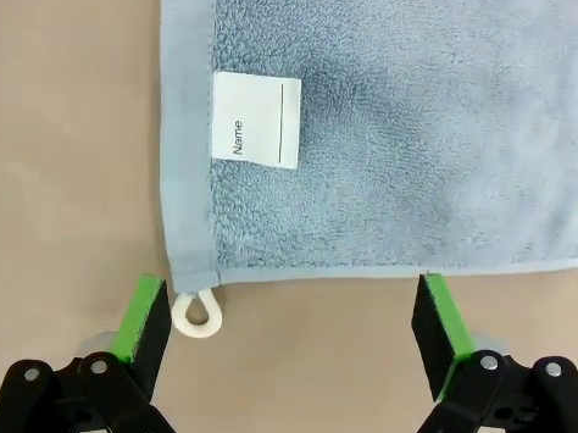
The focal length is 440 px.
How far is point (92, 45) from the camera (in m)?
0.142
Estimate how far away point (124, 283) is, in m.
0.179
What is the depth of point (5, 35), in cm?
13.6
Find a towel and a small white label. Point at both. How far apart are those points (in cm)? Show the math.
Towel: pixel (466, 21), depth ≈ 15.0 cm
Small white label: pixel (255, 126), depth ≈ 15.8 cm
Difference in the image plane ≈ 8.9 cm
Depth difference = 15.8 - 15.0 = 0.8 cm
Distance = √(difference in the image plane² + depth difference²) = √(8.9² + 0.8²) = 8.9 cm
